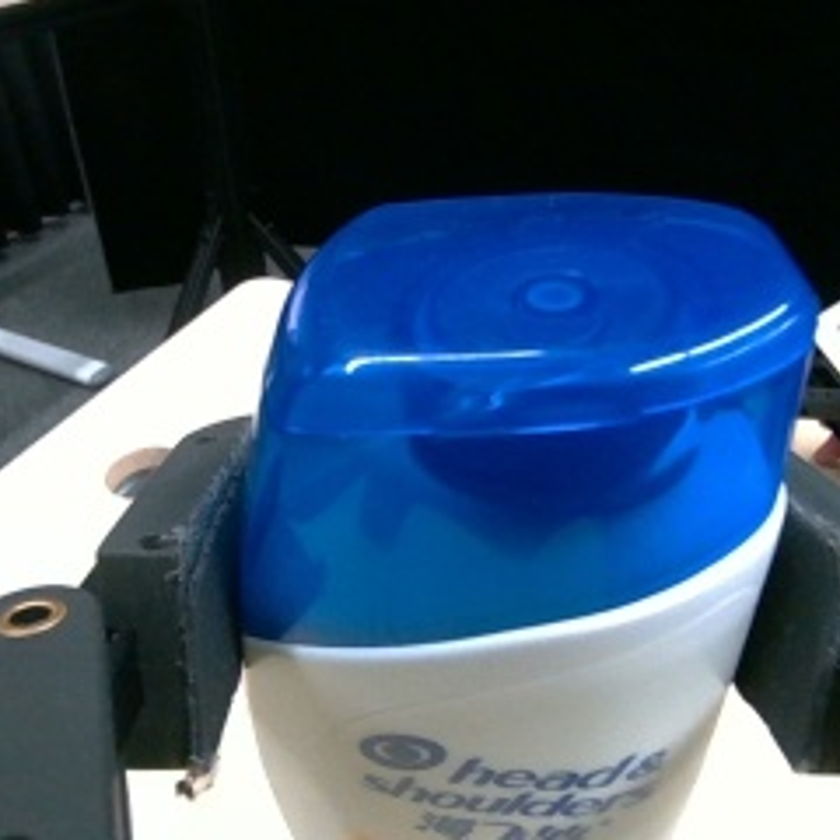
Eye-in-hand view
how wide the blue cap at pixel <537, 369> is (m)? 0.05 m
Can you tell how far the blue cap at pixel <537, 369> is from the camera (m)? 0.06 m
